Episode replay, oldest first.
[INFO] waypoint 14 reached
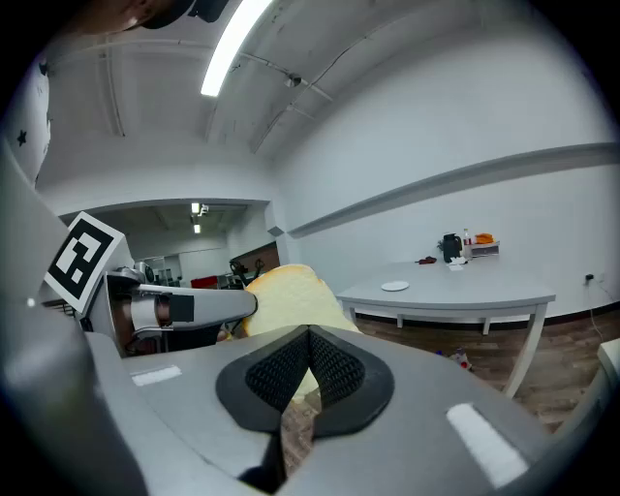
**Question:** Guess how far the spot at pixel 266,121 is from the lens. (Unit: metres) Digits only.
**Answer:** 1.85

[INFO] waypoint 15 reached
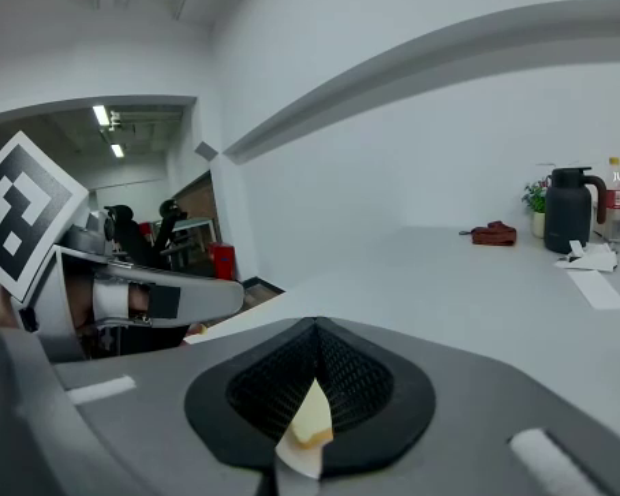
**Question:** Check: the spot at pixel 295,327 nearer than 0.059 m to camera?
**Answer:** no

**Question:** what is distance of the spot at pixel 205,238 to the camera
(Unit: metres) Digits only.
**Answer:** 3.38

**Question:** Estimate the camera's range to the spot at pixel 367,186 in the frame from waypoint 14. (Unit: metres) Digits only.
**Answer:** 1.37

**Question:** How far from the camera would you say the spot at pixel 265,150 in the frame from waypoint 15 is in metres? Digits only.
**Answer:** 1.44

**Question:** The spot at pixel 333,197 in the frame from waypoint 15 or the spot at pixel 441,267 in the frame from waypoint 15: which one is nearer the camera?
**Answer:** spot at pixel 441,267 in the frame from waypoint 15

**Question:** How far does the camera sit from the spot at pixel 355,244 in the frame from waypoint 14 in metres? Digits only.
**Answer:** 1.73

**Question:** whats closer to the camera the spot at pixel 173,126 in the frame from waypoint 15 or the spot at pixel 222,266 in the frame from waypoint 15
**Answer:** spot at pixel 222,266 in the frame from waypoint 15

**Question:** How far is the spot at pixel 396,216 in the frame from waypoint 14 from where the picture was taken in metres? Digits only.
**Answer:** 1.32

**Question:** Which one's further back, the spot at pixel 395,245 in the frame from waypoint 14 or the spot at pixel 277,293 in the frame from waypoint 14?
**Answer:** spot at pixel 395,245 in the frame from waypoint 14

